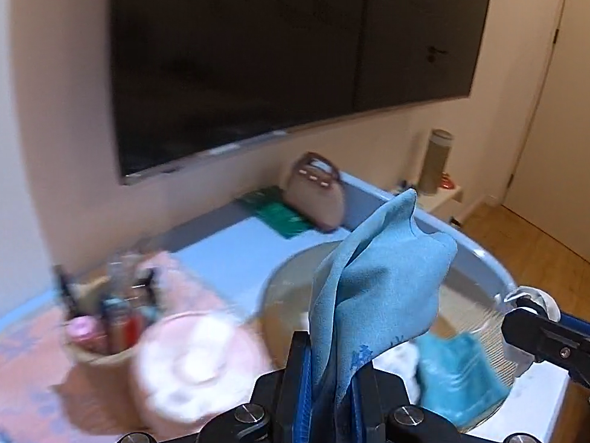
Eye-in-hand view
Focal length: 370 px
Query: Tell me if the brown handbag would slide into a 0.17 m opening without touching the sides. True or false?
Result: True
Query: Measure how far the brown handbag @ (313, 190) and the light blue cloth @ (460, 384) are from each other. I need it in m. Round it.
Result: 0.36 m
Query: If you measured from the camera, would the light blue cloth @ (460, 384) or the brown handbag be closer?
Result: The light blue cloth
